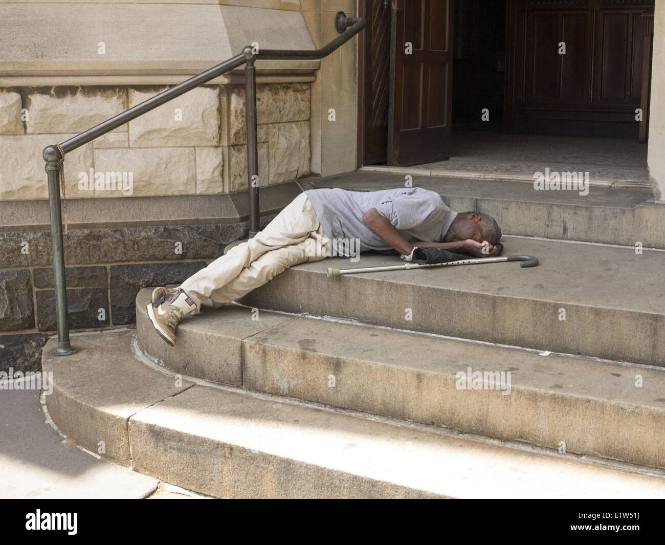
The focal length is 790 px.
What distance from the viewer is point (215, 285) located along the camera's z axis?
383cm

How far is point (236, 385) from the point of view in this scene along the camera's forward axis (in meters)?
3.61

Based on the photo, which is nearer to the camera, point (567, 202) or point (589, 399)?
point (589, 399)

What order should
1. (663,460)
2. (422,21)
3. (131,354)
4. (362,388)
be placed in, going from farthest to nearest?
(422,21) > (131,354) > (362,388) > (663,460)

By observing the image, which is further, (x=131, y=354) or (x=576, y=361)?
(x=131, y=354)

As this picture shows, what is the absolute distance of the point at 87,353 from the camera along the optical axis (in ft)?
13.5

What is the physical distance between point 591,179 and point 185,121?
2.68 metres

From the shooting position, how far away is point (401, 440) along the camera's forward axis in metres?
3.03

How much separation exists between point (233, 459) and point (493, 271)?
5.10 ft

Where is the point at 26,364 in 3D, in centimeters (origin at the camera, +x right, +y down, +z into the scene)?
(-181, 54, 468)

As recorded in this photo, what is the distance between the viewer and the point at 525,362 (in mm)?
3221

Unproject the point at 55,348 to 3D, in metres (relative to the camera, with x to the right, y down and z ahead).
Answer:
(-1.48, 0.40, 4.23)

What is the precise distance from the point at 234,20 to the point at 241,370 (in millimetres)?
2295

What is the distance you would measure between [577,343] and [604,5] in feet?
21.6

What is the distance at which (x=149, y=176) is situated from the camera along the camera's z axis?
468 cm

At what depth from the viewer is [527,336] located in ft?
11.1

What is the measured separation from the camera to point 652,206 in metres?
4.30

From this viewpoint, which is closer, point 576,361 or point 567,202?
point 576,361

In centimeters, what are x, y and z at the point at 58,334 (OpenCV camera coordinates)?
(-143, 33, 414)

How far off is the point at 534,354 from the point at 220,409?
1.34 m

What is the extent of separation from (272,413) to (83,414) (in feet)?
2.89

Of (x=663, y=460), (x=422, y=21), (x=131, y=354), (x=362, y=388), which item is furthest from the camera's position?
(x=422, y=21)

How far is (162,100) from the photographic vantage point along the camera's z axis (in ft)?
13.3
